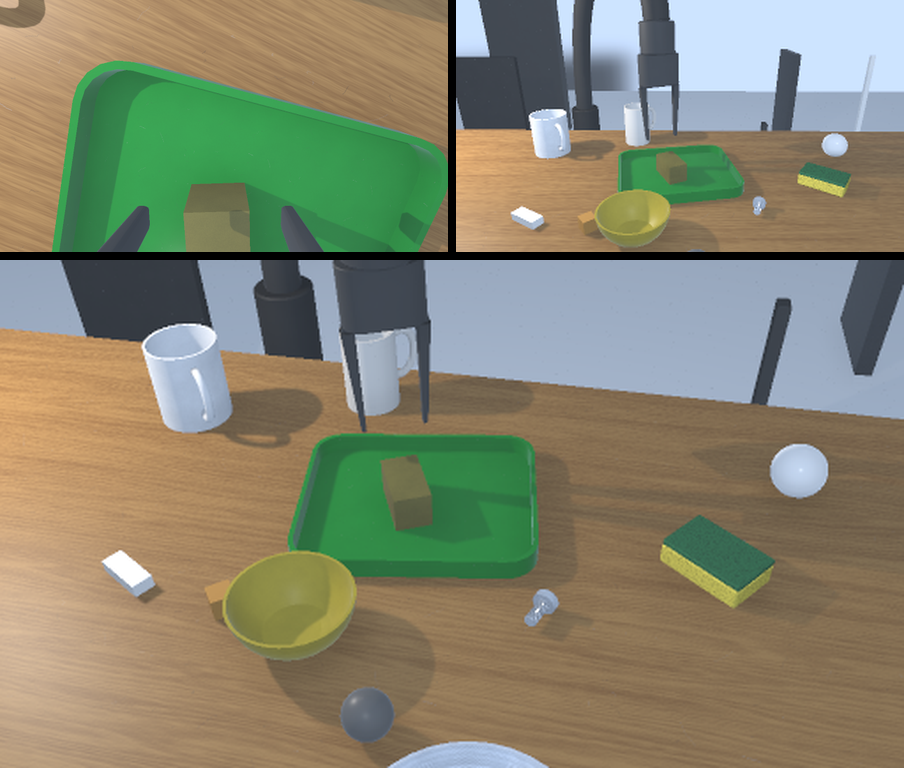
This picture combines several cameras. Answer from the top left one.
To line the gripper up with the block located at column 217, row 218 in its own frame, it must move 19 millimeters down.
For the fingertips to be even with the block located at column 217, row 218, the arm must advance 31 millimeters.
